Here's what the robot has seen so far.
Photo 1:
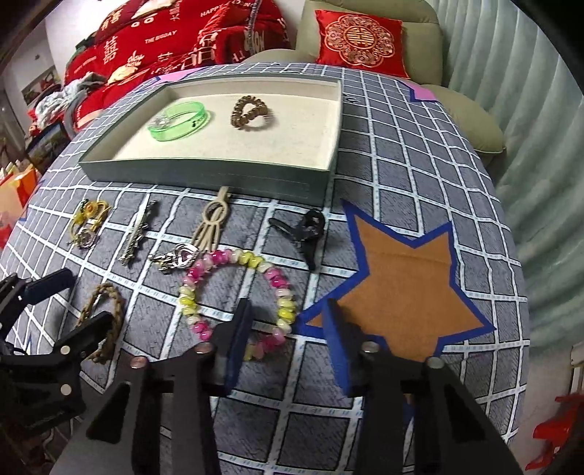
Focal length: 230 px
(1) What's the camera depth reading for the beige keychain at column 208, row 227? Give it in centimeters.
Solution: 15.5
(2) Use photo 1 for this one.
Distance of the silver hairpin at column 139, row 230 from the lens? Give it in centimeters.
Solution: 15.2
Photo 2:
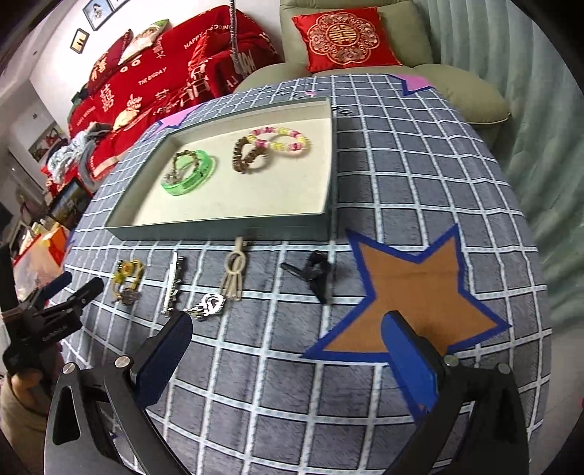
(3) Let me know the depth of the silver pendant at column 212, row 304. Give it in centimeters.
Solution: 17.6
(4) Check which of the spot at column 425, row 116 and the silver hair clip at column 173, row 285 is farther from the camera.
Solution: spot at column 425, row 116
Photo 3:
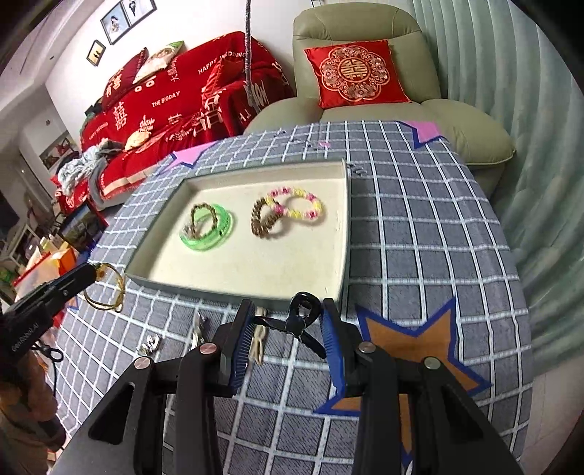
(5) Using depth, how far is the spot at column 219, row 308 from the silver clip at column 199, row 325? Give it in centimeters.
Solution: 3.0
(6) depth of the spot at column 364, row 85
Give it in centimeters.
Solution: 72.0
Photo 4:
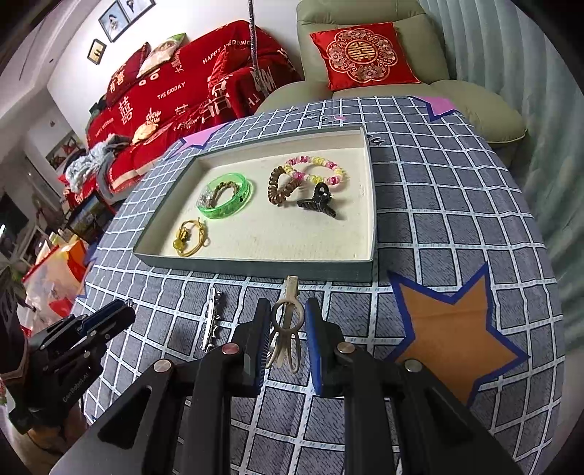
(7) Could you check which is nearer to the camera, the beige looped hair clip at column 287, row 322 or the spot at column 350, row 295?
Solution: beige looped hair clip at column 287, row 322
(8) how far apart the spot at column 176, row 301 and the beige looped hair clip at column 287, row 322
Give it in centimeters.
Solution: 16.5
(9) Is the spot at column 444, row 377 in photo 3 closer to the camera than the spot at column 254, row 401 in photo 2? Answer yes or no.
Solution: Yes.
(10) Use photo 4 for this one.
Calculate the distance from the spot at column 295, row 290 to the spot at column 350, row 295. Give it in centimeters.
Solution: 7.1
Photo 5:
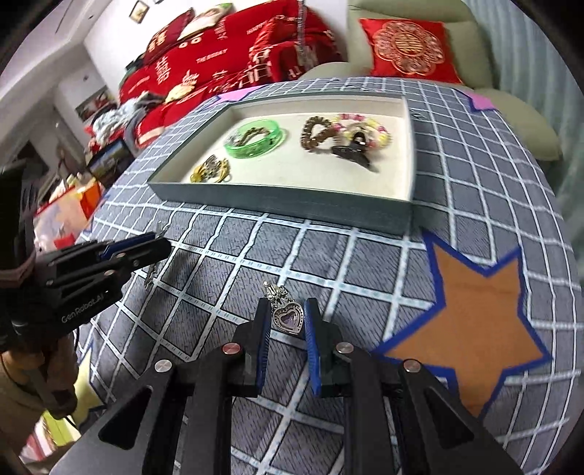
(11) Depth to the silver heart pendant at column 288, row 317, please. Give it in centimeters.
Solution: 13.4
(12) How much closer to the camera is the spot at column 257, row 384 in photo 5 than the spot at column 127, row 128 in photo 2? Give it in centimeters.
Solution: 99.6
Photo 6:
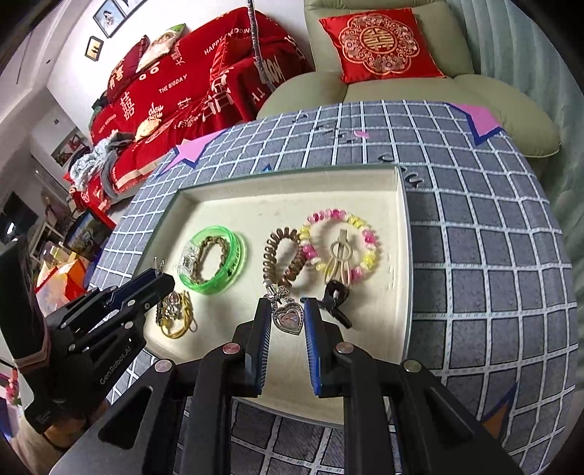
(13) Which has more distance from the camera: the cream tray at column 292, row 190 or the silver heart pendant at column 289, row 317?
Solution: cream tray
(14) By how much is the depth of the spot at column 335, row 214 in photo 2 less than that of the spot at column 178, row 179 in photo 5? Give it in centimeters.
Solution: 8.5
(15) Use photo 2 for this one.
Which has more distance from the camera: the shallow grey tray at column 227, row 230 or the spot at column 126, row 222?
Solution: spot at column 126, row 222
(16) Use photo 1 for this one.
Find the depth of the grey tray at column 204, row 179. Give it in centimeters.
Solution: 16.2
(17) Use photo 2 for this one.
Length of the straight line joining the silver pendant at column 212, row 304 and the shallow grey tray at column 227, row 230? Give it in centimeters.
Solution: 6.3
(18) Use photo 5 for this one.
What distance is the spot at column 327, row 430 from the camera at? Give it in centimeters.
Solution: 9.5
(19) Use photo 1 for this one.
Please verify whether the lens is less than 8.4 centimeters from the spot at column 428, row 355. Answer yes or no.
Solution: No.
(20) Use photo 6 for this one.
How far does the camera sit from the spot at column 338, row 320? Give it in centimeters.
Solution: 15.3
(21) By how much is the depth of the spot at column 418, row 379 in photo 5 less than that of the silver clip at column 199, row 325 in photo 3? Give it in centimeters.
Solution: 16.8
